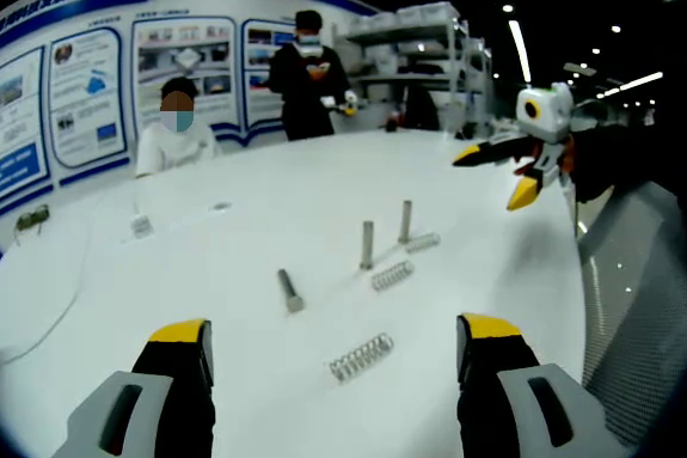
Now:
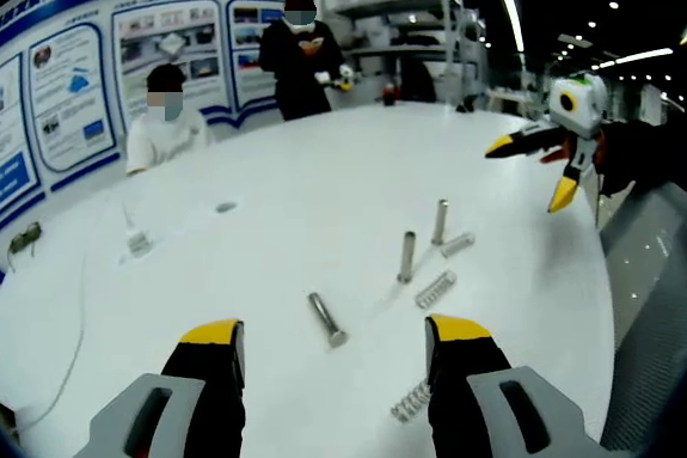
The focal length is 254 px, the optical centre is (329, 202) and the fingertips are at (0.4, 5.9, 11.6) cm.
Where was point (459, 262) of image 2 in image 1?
[420, 256]
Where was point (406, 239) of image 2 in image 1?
[365, 229]
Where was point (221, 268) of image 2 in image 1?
[209, 251]
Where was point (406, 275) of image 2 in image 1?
[367, 263]
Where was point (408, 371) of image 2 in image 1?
[354, 336]
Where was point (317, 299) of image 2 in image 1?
[284, 275]
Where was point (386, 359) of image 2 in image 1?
[336, 325]
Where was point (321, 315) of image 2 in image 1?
[286, 287]
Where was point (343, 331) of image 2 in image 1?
[301, 299]
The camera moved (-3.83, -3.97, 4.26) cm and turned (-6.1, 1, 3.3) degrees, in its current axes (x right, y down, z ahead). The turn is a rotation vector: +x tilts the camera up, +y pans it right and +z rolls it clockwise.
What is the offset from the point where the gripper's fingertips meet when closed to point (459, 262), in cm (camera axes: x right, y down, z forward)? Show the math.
Match in image 1: (420, 256)
Lens distortion: too large to triangulate
Estimated depth ~ 26.0 cm
Right of the camera ~ 15.0 cm
Down from the camera ~ 6.9 cm
Offset = (right, down, depth) - fingertips = (15.0, 6.9, 26.0) - (0.4, 5.9, 11.6) = (14.6, 1.0, 14.4) cm
Between the fingers? no
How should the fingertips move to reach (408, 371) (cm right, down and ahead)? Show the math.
Match in image 1: (354, 336)
Lens distortion: too large to triangulate
Estimated depth ~ 16.0 cm
Right of the camera ~ 6.1 cm
Down from the camera ~ 13.2 cm
Offset = (right, down, depth) - fingertips = (6.1, 13.2, 16.0) - (0.4, 5.9, 11.6) = (5.7, 7.3, 4.4) cm
Between the fingers? no
